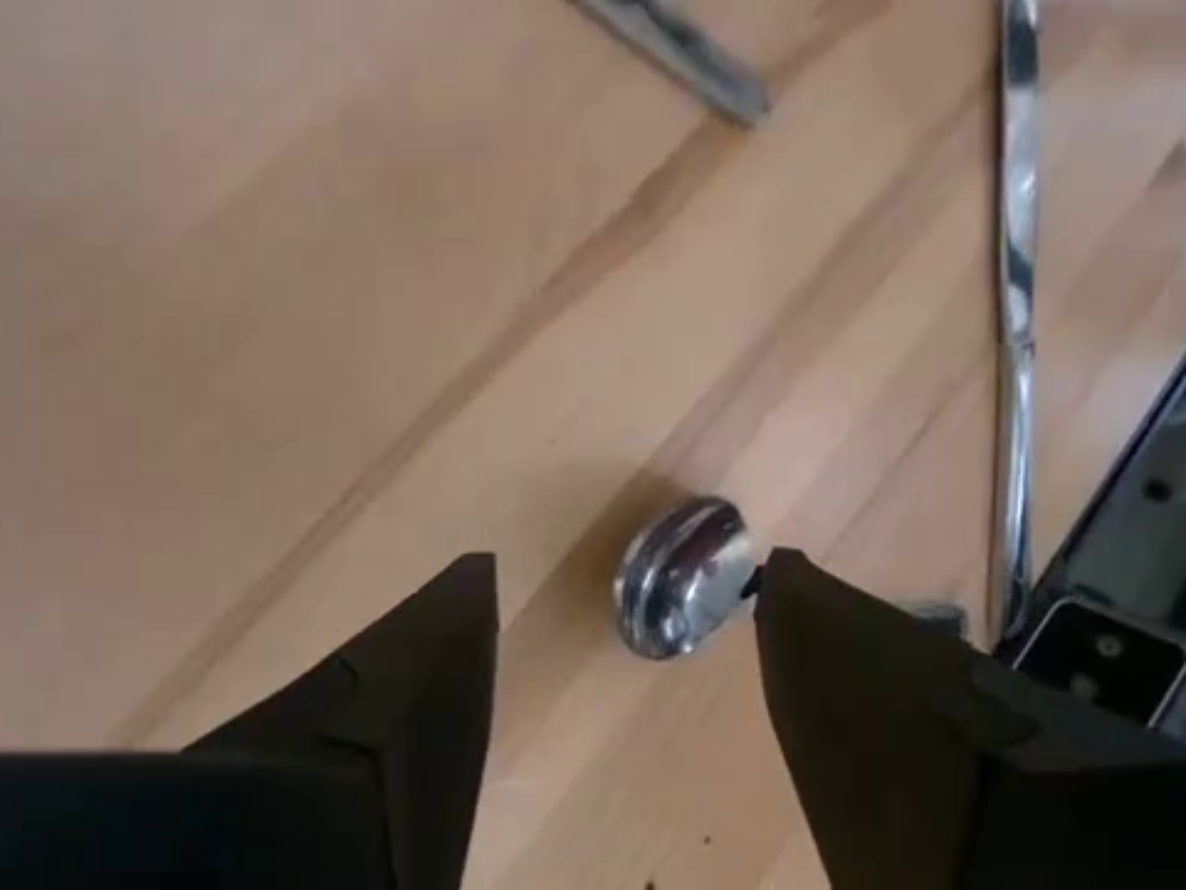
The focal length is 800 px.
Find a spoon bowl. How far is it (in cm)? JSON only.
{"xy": [685, 577], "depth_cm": 17.1}
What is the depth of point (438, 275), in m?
0.140
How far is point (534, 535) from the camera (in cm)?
16.5
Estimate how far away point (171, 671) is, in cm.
12.9
